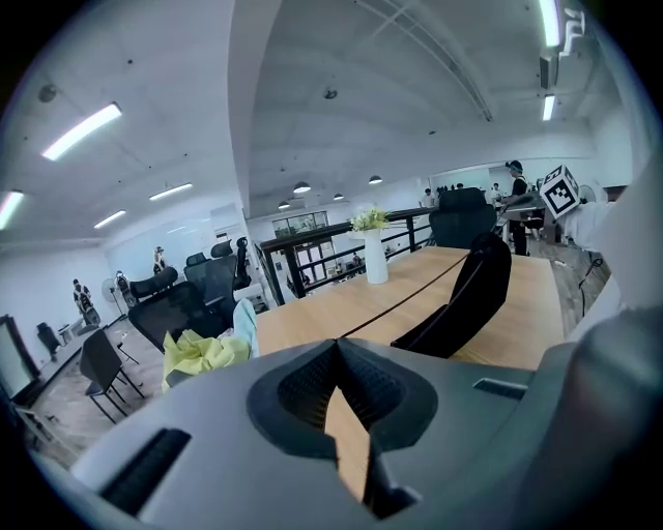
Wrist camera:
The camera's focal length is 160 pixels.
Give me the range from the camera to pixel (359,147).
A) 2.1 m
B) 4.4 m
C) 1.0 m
B)
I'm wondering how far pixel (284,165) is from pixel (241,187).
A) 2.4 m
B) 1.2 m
A)
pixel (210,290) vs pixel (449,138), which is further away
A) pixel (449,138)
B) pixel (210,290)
A)
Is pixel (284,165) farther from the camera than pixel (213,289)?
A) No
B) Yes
B)
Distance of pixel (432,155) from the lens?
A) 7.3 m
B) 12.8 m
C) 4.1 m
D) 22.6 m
C)
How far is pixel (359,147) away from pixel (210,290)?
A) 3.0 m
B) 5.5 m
B)
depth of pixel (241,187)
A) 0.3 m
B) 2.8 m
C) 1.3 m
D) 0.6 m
B)
